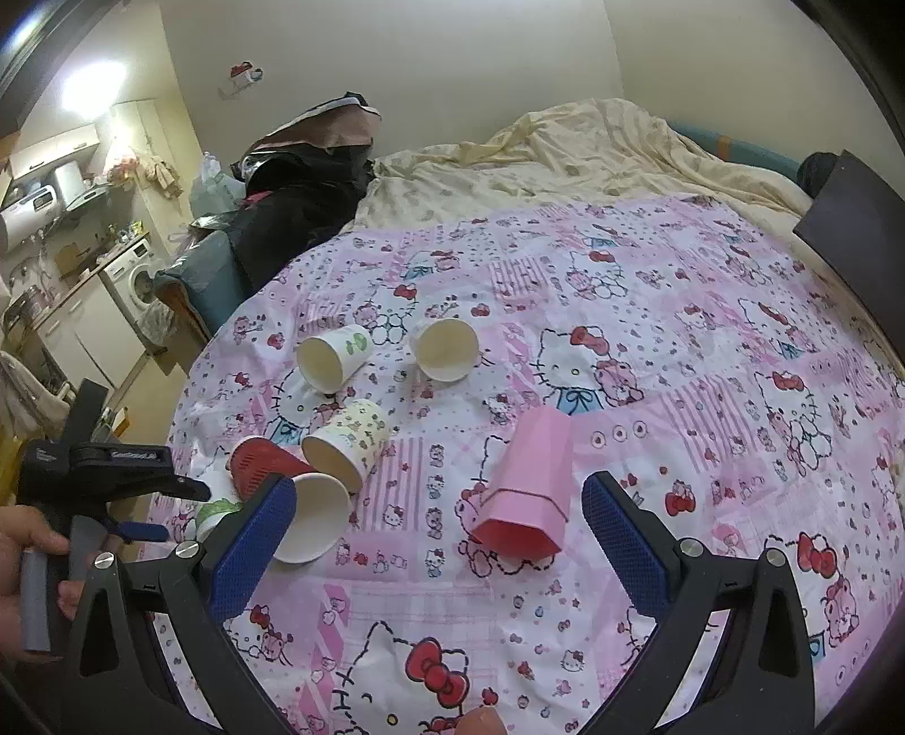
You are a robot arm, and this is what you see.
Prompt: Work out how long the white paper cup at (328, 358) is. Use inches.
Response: 3.7 in

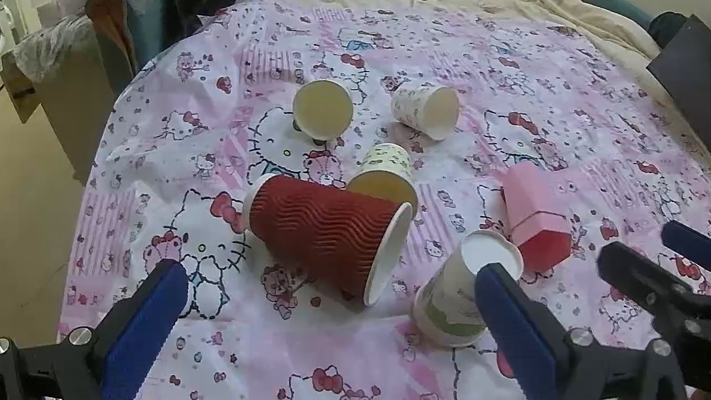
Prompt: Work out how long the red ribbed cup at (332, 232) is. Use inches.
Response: 5.4 in

